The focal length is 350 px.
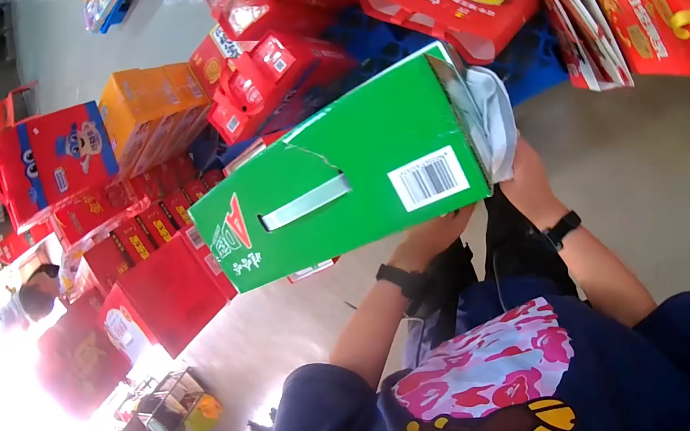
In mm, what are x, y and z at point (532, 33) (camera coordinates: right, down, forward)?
(530, -562, 818)

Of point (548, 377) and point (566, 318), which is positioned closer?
point (548, 377)

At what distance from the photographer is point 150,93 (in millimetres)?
906

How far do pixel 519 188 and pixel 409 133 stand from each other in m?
0.223

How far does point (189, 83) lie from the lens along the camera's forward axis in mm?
1091

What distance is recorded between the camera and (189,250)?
769 mm

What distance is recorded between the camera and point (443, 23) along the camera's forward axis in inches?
24.81

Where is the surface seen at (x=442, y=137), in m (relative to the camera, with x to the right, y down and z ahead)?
(0.074, -0.061, 0.255)

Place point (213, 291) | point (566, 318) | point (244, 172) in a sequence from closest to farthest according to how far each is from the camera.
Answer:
point (566, 318), point (244, 172), point (213, 291)

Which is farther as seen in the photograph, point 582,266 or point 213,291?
point 213,291

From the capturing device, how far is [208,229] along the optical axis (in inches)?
15.63

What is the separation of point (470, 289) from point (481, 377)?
0.310 metres

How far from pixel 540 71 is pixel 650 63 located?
393 millimetres

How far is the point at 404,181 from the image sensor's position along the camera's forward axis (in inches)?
11.04

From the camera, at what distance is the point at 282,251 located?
0.366m

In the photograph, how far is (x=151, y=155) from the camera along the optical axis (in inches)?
43.37

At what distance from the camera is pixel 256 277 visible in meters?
0.395

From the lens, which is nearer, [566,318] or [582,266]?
[566,318]

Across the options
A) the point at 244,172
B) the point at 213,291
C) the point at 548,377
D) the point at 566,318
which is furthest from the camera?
the point at 213,291

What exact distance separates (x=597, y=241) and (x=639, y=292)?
89 millimetres

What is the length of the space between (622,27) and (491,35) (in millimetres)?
328

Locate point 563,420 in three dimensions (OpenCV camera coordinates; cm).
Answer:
(13.1, 13.1, 15.7)

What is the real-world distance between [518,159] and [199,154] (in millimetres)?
1437
